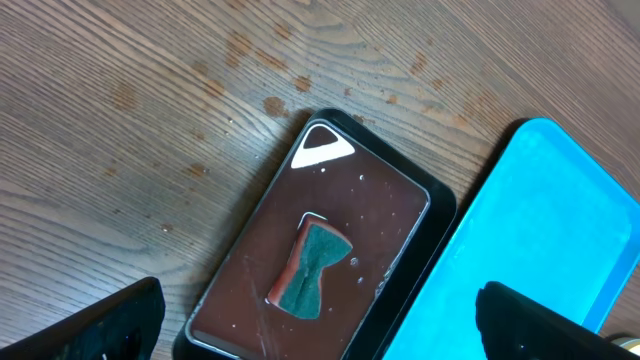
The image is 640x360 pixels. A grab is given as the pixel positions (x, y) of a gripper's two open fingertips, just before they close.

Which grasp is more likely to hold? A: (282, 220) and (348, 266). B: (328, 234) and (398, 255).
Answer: A

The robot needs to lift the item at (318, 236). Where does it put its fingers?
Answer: [[277, 255], [334, 277]]

